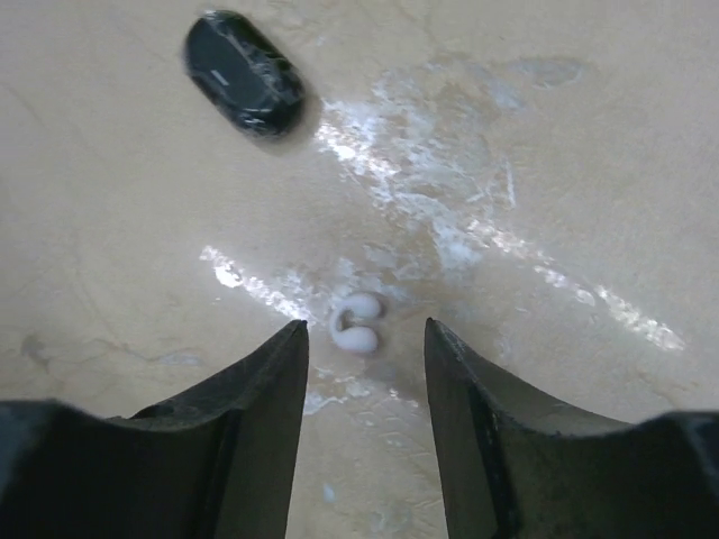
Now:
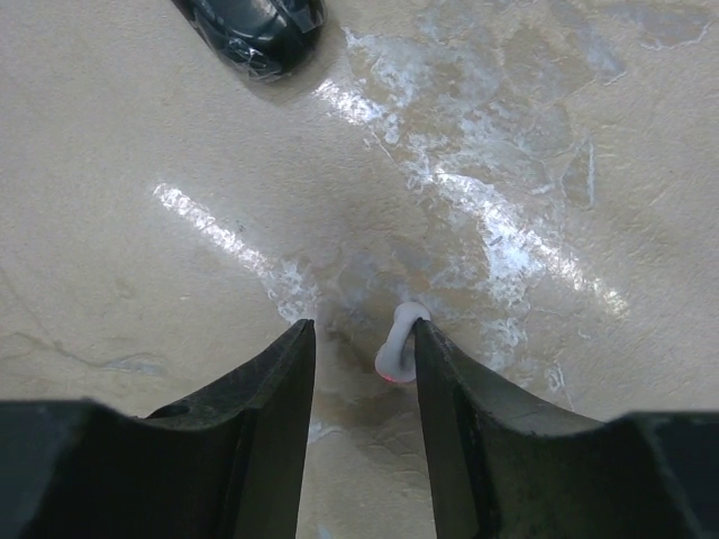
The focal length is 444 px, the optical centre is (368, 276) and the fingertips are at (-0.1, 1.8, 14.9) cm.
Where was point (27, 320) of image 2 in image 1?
[103, 329]
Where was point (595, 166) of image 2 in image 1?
[513, 177]
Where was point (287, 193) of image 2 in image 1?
[287, 218]
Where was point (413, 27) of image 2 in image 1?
[370, 93]
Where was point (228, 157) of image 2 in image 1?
[245, 196]
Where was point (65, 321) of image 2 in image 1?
[130, 328]
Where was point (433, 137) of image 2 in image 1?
[389, 168]
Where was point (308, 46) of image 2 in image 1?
[293, 113]
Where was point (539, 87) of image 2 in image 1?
[464, 124]
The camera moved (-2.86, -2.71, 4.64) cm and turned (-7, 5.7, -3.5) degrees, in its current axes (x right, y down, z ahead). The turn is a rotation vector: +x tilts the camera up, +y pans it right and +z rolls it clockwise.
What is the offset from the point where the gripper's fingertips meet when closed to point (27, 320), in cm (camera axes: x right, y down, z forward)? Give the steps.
In image 1: (103, 329)
Lens distortion: small
Corrected for the turn = (103, 329) rotated by (7, -5.7, 3.5) degrees = (39, 258)
Parallax in y = 258 − 320 = -62 px
Pixels from centre = 258 − 276 = -18 px
Depth = (focal length × move down − pixels from centre × move ahead) ÷ parallax = (444 × (-2.71) − (-18) × 4.64) ÷ (-62) = (-1203.24 − (-83.52)) ÷ (-62) = -1119.72 ÷ (-62) = 18.1 cm
Right of the camera ≈ -14.1 cm
Down from the camera ≈ 1.8 cm
Offset = (right, down, depth) − fingertips = (-14.1, 1.8, 18.1) − (-0.1, 1.8, 14.9) = (-14.0, 0.0, 3.2) cm
Between the fingers? no
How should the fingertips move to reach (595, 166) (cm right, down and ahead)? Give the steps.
In image 1: (513, 177)
Lens distortion: small
Corrected for the turn = (513, 177) rotated by (7, -5.7, 3.5) degrees = (477, 130)
Parallax in x = 477 − 595 = -118 px
Pixels from centre = 477 − 368 = 109 px
Depth = (focal length × move right − pixels from centre × move ahead) ÷ parallax = (444 × (-2.86) − 109 × 4.64) ÷ (-118) = (-1269.84 − 505.76) ÷ (-118) = -1775.6 ÷ (-118) = 15.0 cm
Right of the camera = (x − centre x) × depth ÷ focal length = (595 − 368) × 15.0 ÷ 444 = 7.7 cm
Down from the camera = (y − centre y) × depth ÷ focal length = (166 − 276) × 15.0 ÷ 444 = -3.7 cm
Offset = (right, down, depth) − fingertips = (7.7, -3.7, 15.0) − (-0.1, 1.8, 14.9) = (7.8, -5.5, 0.1) cm
Between the fingers? no
